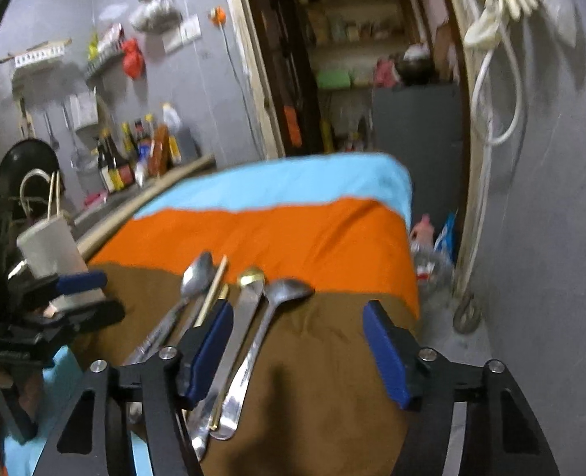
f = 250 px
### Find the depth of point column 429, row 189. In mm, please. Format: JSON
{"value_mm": 1091}

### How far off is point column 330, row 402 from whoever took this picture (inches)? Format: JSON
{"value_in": 4.9}

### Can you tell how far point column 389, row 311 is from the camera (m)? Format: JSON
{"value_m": 0.177}

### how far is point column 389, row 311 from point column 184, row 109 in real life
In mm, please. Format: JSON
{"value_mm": 958}

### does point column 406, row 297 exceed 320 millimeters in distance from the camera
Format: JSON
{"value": false}

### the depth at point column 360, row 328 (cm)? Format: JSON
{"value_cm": 16.7}

